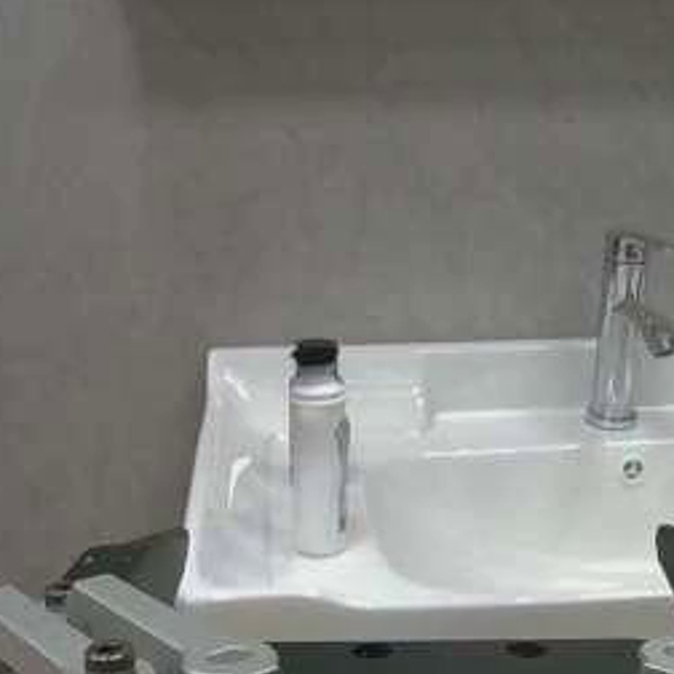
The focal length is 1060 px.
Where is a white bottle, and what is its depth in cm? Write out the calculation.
Position in the image: (316, 389)
Opposite edges: (319, 341), (319, 554)
Size in pixels = 554 − 341 = 213 px
Physical size ≈ 15.1 cm
Depth = focal length × physical size / size in pixels = 1060 × 15.1 / 213 = 75.1 cm
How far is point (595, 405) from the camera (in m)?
1.045
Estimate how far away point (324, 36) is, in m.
1.007
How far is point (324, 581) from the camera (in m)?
0.709
